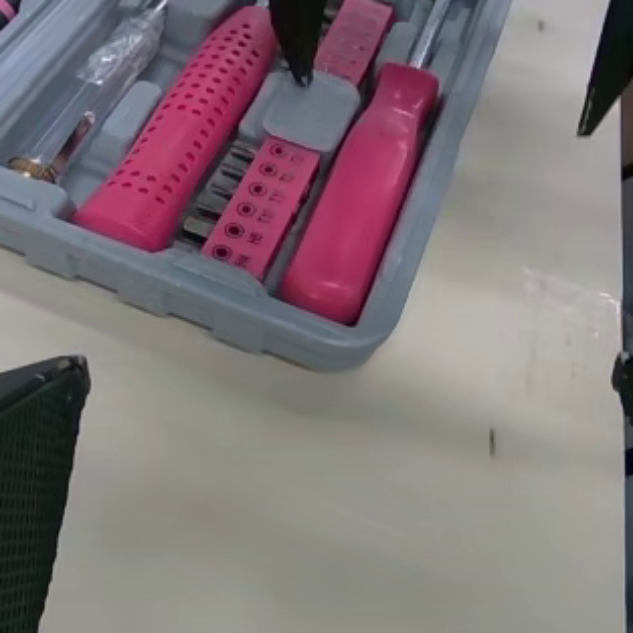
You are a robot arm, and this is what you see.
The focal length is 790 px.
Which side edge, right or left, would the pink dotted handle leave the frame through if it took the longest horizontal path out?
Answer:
right
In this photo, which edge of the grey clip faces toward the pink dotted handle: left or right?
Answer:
left
